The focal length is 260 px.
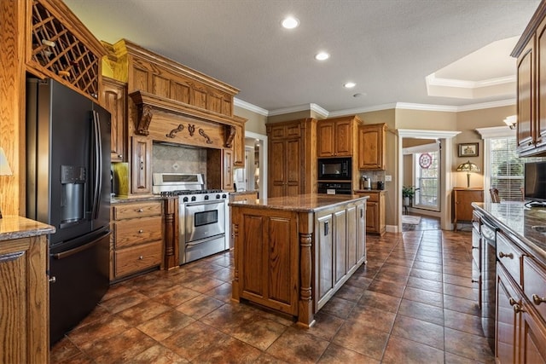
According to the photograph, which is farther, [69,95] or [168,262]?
[168,262]

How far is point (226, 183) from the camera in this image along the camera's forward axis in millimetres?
4398

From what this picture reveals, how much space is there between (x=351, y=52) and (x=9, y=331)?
3688 mm

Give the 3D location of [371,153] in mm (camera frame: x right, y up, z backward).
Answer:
(2007, 591, -5359)

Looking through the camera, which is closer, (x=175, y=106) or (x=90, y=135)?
(x=90, y=135)

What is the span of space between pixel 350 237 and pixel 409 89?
3190 millimetres

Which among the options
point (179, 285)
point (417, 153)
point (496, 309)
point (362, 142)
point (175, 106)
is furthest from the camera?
point (417, 153)

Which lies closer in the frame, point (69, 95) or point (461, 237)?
point (69, 95)

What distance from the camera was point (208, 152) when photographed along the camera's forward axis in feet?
14.6

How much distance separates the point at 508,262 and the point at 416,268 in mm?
2192

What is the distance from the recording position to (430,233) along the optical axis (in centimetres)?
528

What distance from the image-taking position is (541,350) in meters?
0.88

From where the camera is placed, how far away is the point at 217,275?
118 inches

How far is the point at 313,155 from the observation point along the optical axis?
5.47m

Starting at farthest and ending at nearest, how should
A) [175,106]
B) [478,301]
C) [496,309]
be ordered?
1. [175,106]
2. [478,301]
3. [496,309]

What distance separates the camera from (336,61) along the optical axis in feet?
11.4

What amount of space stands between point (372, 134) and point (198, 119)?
135 inches

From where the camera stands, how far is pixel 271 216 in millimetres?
2141

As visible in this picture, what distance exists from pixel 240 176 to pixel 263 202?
189 inches

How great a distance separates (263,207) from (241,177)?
5.08 metres

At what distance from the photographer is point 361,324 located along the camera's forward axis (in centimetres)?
200

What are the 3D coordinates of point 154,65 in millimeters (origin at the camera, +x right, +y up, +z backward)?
(-1497, 1480, -3332)

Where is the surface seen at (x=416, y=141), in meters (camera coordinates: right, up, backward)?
(4.40, 1.25, -8.05)
